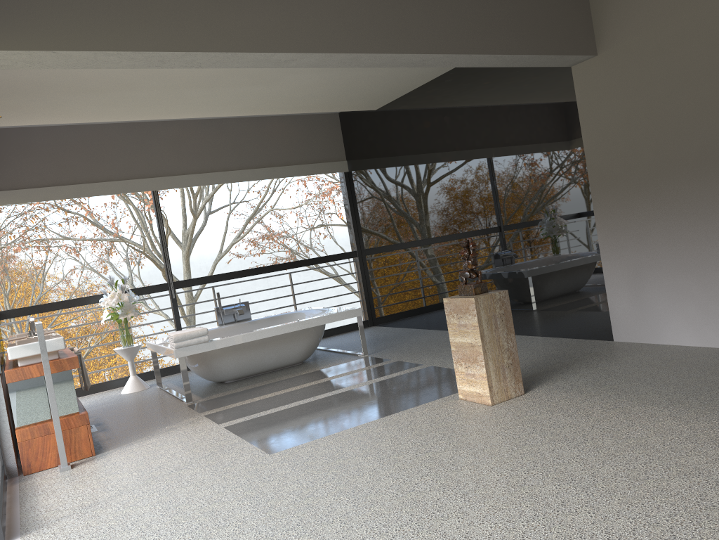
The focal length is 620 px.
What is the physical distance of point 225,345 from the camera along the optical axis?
5753mm

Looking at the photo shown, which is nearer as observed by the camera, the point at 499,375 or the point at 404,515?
the point at 404,515

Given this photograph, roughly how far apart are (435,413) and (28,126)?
18.0 feet

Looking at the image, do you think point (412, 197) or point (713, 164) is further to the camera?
point (412, 197)

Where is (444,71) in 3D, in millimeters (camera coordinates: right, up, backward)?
(881, 2000, -6481)

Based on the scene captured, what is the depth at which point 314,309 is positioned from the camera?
283 inches

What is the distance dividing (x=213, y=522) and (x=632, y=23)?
4385 millimetres

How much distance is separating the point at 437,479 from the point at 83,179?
18.7 feet

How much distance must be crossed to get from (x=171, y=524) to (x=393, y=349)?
3.92 meters

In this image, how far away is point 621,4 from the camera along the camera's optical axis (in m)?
4.68

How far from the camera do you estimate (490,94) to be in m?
6.02

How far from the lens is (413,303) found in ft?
25.4

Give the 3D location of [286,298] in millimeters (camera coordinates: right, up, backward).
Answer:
(-1154, -545, -9792)

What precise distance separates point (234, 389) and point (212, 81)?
9.26 ft

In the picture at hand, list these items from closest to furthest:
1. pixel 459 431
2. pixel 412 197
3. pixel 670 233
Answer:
1. pixel 459 431
2. pixel 670 233
3. pixel 412 197

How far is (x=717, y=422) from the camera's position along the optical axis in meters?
3.04

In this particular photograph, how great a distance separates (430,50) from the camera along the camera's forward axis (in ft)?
13.6

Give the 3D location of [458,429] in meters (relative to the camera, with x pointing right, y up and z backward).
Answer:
(0.57, -0.96, -3.60)

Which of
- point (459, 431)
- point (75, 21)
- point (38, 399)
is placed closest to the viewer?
point (75, 21)

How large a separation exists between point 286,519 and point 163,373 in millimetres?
4983

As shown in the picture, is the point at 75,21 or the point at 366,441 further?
the point at 366,441

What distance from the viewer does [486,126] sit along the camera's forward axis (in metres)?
6.14

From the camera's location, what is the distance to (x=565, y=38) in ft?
15.6
